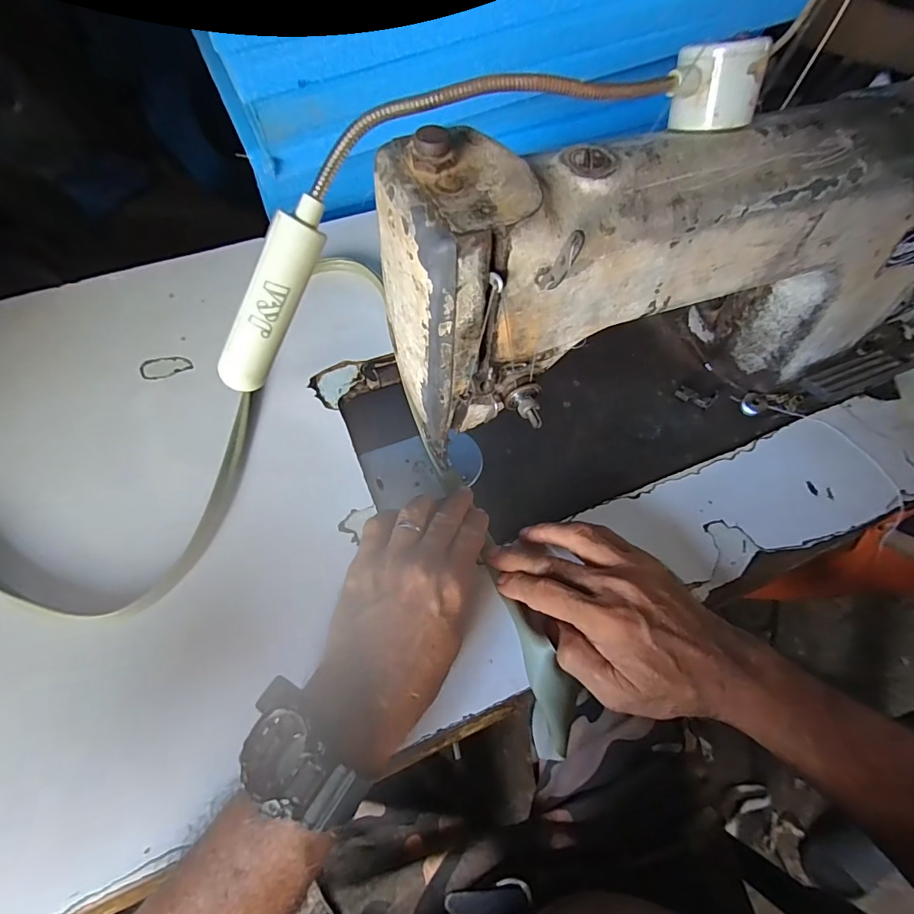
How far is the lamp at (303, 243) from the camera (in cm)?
21.1
